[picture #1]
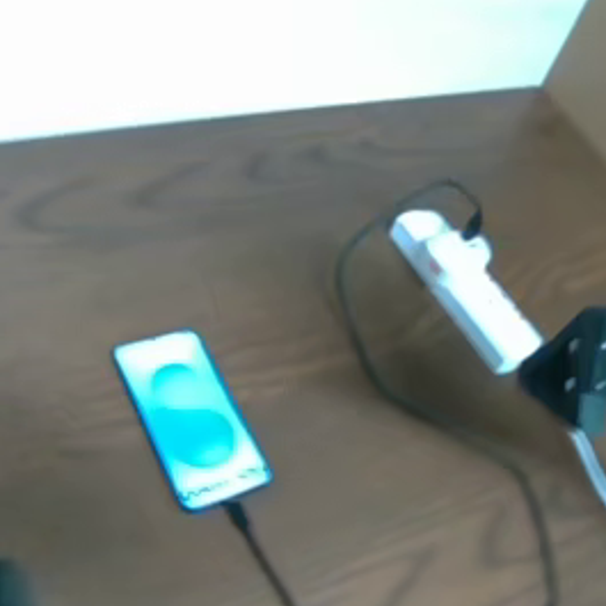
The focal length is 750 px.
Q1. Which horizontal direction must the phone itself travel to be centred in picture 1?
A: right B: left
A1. A

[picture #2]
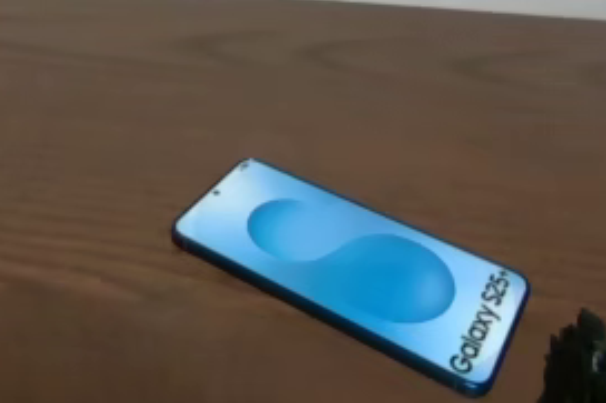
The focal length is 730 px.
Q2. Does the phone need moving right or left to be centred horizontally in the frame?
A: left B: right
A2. A

